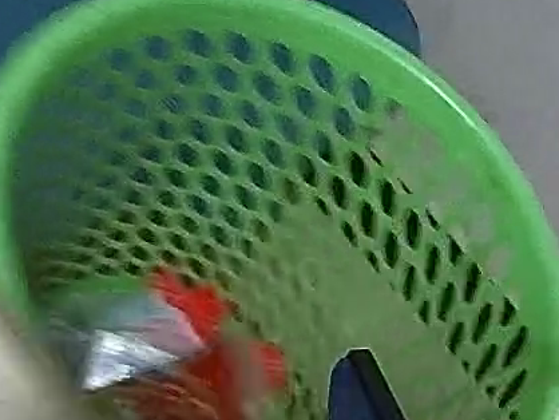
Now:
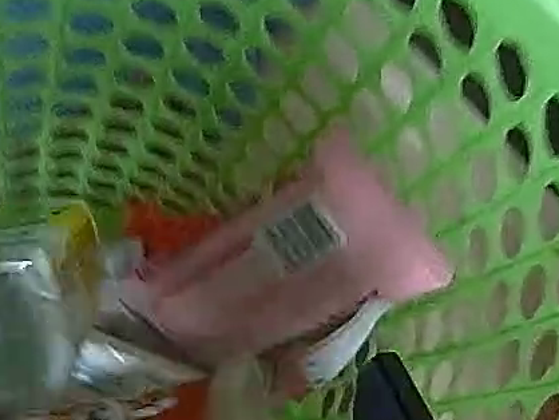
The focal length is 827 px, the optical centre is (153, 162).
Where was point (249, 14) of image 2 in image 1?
[267, 112]
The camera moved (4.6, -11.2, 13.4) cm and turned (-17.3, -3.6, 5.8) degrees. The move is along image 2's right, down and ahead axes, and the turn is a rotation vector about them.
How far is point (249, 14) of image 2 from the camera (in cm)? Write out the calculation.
Same point in image 1: (267, 112)
Lens distortion: small
Without the rotation = (267, 112) rotated by (17.3, 3.6, -5.8) degrees = (311, -169)
Shift in y = -169 - 14 = -183 px
Pixels from centre = -169 - 162 = -331 px
Depth = (focal length * move down - pixels from centre * move ahead) / shift = (827 * (-11.2) - (-331) * 13.4) / (-183) = (-9262.4 - (-4435.4)) / (-183) = -4827 / (-183) = 26.4 cm
